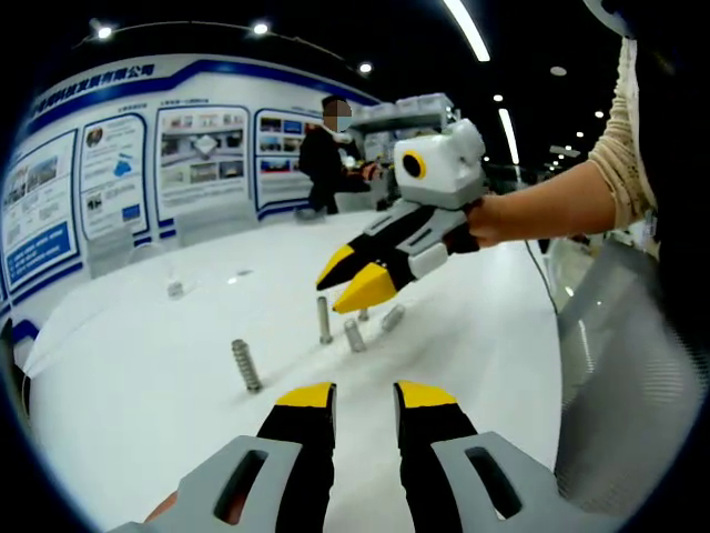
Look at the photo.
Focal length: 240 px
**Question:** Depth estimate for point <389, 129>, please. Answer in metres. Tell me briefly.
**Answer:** Point <389, 129> appears at a camera distance of 2.79 metres.

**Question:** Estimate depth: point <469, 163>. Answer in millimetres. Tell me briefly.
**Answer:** Relative to the camera, point <469, 163> sits at a depth of 172 millimetres.

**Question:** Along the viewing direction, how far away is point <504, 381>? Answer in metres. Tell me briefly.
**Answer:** Point <504, 381> appears at a camera distance of 0.19 metres.

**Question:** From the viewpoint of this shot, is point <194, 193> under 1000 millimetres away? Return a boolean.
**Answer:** false

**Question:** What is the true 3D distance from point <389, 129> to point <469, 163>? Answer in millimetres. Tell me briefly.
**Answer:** Between point <389, 129> and point <469, 163>, the distance is 3234 millimetres.

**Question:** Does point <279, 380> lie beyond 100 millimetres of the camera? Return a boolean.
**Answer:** true

